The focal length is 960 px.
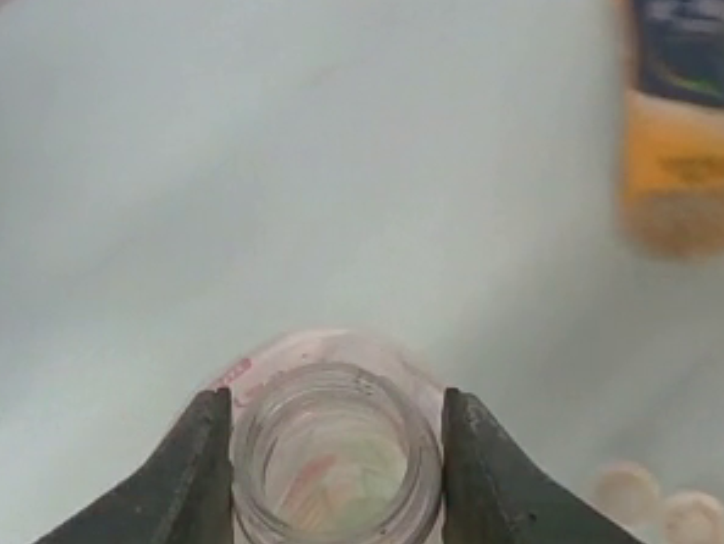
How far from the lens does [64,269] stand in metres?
0.583

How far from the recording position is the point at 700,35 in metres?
0.475

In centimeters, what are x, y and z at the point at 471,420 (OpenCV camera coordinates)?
(1.4, 2.0, 12.6)

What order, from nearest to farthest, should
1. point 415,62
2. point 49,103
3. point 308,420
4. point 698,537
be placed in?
point 308,420 → point 698,537 → point 415,62 → point 49,103

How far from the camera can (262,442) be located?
0.471 ft

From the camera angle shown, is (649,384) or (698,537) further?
(649,384)

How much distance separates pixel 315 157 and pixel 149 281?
0.123m

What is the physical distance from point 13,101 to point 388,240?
0.309 metres

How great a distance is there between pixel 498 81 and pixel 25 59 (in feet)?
1.133

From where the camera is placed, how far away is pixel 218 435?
12.2 centimetres

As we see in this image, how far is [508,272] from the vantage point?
0.501 meters

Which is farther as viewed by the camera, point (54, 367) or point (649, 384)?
point (54, 367)

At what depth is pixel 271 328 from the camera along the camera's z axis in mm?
525

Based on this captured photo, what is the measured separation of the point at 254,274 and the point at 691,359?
0.239 meters

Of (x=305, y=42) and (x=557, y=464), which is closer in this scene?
(x=557, y=464)

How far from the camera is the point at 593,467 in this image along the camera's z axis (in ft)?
1.451

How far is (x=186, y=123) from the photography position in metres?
0.612

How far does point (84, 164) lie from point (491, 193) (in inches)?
10.60

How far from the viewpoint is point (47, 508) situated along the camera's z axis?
509 millimetres

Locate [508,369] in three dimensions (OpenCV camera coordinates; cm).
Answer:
(7.3, 4.9, 47.6)

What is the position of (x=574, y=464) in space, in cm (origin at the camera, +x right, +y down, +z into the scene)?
(9.9, 9.0, 44.5)

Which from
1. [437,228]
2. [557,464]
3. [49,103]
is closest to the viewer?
[557,464]

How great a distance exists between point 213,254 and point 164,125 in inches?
4.32
